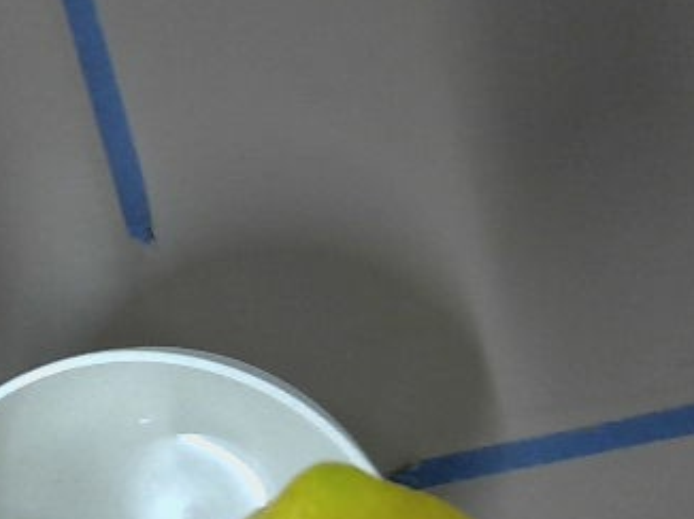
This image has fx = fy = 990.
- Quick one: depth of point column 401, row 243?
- 31.9 cm
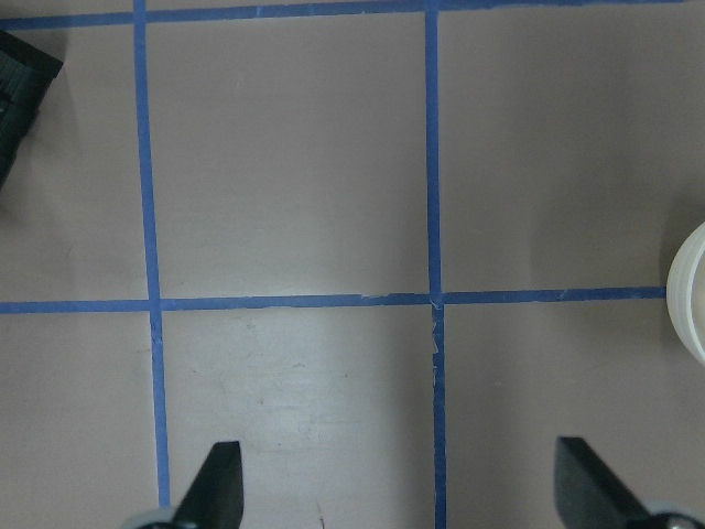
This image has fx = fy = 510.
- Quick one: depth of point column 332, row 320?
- 43.2 cm
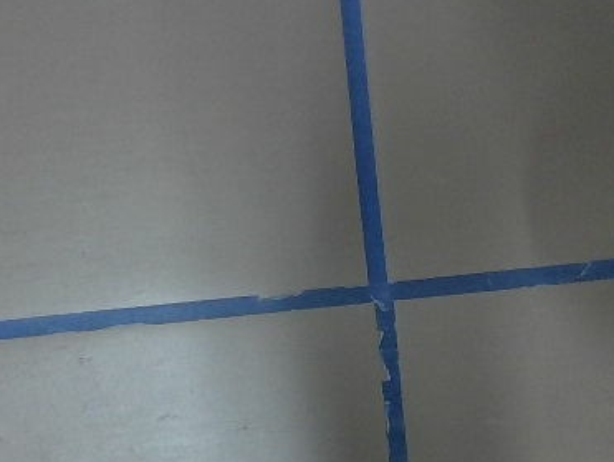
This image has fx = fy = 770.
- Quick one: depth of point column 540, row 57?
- 39.2 cm
